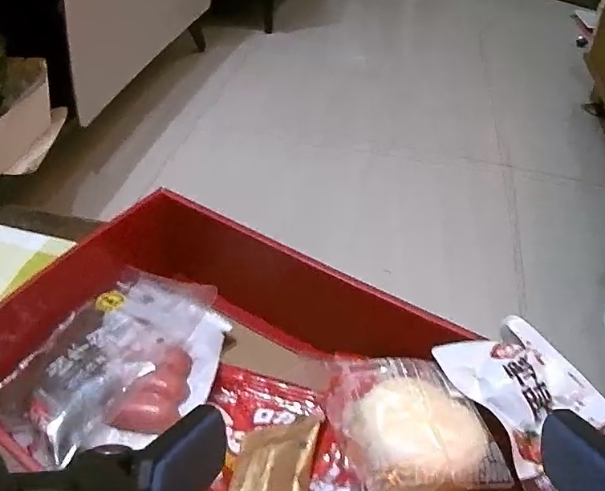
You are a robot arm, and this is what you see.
<question>Looking at this photo, is the wrapped bun located at [418, 440] or pixel [408, 83] farther from where the picture was taken?</question>
<answer>pixel [408, 83]</answer>
<question>Of pixel [253, 74] and the white pouch located at [538, 379], which one is farther from the camera?</question>
<answer>pixel [253, 74]</answer>
<question>Need depth of pixel [332, 68] from the camera.</question>
<answer>131.2 centimeters</answer>
<question>Tell me how far into the scene pixel [591, 207] sits, measured from the camera.</question>
<answer>97.9 centimeters</answer>
<question>Looking from the camera, how much further away is pixel [379, 184] than pixel [212, 292]?</question>
<answer>61.8 centimeters</answer>
<question>How far does the camera sit from pixel [194, 80]?</question>
<answer>123.1 centimeters</answer>
<question>The white pouch located at [538, 379] and pixel [591, 207]: distance?</question>
<answer>84.0 centimeters</answer>
<question>Say how far the wrapped bun located at [418, 440] is from pixel [408, 83].</question>
<answer>116.7 centimeters</answer>
